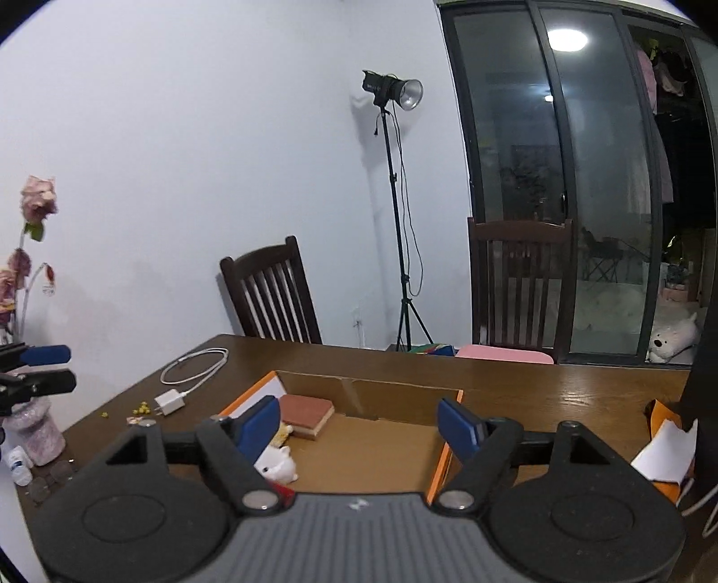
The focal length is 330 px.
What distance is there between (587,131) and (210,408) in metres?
2.130

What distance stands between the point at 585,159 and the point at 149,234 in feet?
6.771

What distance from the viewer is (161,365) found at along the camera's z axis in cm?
82.7

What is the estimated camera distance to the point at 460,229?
178.1cm

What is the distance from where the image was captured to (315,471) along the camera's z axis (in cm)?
42.5

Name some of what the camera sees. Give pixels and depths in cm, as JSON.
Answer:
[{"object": "white sheep", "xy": [278, 467], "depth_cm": 38.3}, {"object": "wooden table", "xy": [561, 390], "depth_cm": 49.6}, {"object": "box", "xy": [382, 397], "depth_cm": 50.3}]

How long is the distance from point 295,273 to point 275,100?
754 millimetres

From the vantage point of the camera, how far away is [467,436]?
0.101 m

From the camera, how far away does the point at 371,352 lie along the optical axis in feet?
2.458

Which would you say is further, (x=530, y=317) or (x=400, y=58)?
(x=400, y=58)

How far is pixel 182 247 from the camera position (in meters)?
0.863

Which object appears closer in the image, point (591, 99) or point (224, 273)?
point (224, 273)

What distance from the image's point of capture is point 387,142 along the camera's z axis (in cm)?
157.6

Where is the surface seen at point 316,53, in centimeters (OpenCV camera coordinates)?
(-23.0, -140.7, 129.6)

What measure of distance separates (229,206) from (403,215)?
1.087m

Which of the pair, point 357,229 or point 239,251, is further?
point 357,229

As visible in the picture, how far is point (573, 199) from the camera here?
4.841 feet

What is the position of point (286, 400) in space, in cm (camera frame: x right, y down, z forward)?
(-12.4, 12.9, 54.3)
